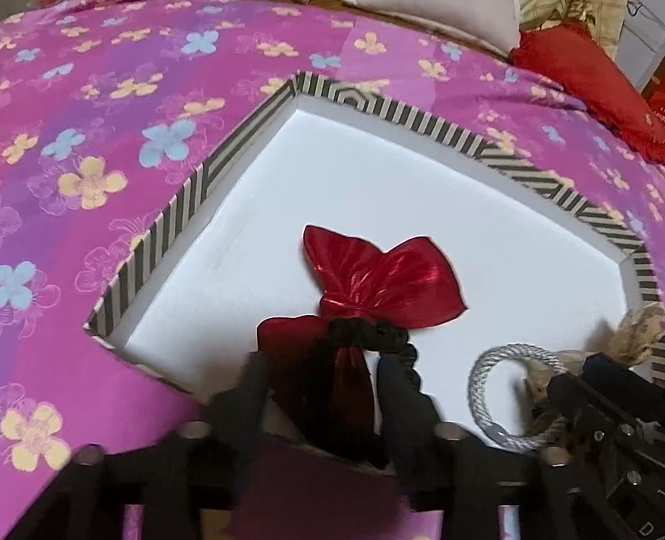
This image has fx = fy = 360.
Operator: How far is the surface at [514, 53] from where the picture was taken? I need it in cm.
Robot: Looks like 60.0 cm.
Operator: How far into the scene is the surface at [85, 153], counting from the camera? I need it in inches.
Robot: That's 8.0 in.
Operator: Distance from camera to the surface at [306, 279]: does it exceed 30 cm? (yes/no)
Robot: No
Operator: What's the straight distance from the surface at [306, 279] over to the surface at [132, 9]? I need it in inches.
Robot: Straight line: 21.4 in.
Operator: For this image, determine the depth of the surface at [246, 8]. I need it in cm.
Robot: 40.5 cm or so.
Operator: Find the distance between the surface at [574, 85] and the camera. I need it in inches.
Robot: The depth is 19.7 in.
